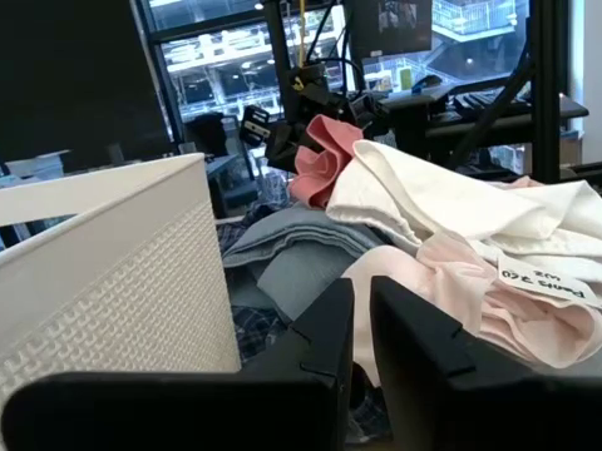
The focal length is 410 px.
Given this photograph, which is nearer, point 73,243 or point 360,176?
point 73,243

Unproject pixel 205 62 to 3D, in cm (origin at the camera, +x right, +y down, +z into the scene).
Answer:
(-70.3, -120.7, 302.6)

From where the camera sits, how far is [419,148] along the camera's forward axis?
1031 mm

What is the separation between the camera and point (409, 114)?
3.331ft

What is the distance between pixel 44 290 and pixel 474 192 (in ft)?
0.868

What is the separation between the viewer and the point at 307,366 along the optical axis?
0.200 feet

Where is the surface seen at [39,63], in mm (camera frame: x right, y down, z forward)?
(-1881, -1171, 2992)

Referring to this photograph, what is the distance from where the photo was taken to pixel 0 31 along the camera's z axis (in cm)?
294.8

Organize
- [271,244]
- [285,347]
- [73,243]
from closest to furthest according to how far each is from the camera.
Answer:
[285,347]
[73,243]
[271,244]

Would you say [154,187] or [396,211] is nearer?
[154,187]

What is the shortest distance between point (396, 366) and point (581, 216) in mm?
269

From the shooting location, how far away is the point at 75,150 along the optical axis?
3.134 m

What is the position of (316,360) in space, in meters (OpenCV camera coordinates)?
(0.003, 0.021, 0.063)

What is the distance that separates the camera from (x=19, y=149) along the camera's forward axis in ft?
10.303

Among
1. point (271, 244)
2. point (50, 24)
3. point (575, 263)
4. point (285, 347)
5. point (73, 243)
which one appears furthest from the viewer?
point (50, 24)

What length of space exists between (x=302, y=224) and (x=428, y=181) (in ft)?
0.323

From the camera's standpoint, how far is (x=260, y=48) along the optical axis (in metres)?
2.940

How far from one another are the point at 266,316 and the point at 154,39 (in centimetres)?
315.5

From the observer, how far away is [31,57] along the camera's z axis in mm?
2983

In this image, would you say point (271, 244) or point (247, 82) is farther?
point (247, 82)

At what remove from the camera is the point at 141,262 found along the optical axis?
0.177 meters

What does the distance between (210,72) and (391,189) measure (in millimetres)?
3058

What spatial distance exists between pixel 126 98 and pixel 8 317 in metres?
3.313
